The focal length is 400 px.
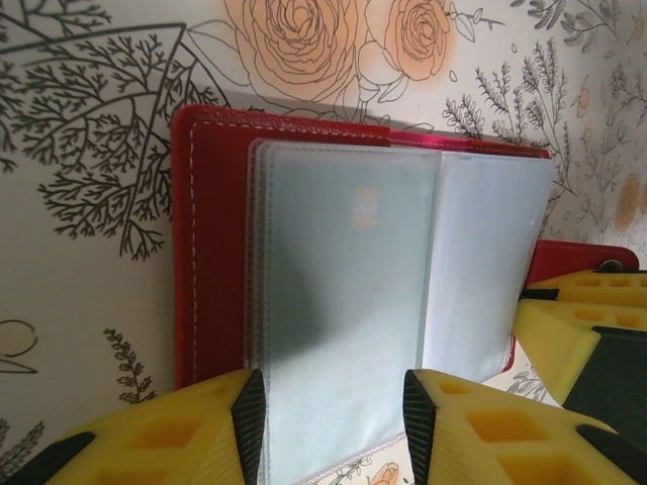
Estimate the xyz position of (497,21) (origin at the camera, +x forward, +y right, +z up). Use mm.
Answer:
(137, 60, 78)

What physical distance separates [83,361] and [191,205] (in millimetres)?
39

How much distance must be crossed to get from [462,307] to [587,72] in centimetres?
13.4

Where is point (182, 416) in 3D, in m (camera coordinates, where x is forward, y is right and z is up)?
(0.071, -0.026, -0.032)

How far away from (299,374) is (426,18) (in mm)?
108

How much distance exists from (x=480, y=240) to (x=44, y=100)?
13.1 centimetres

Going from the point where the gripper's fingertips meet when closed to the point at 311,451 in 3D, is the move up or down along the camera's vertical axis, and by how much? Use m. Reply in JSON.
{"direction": "down", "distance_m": 0.024}

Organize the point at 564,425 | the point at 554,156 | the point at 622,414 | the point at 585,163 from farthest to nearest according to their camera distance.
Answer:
the point at 585,163
the point at 554,156
the point at 622,414
the point at 564,425

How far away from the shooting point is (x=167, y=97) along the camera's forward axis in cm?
7.9

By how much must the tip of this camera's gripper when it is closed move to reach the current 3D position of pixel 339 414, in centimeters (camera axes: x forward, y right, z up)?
(2.0, 0.2, -1.6)

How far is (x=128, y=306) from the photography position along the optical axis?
0.08 metres

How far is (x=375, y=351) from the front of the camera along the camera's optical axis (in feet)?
0.39

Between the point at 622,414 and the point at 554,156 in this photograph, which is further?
the point at 554,156

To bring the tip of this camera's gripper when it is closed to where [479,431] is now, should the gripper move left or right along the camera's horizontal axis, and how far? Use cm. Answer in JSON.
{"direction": "right", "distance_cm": 2.6}

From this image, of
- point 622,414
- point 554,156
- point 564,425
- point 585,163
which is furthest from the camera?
point 585,163

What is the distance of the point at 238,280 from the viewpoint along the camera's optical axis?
8.6 centimetres

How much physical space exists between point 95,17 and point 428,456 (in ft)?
0.33

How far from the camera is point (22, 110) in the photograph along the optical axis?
0.07 metres

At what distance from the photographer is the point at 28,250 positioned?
0.07 meters

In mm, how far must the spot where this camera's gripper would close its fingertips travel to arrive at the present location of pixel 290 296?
24

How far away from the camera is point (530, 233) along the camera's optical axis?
0.16 metres

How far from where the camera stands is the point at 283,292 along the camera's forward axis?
0.304 ft

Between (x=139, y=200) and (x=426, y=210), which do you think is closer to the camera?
(x=139, y=200)

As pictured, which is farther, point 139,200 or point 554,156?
point 554,156

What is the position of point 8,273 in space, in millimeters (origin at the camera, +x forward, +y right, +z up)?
(69, -57, -5)

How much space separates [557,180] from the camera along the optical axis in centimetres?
18.9

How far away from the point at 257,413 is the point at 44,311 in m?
0.05
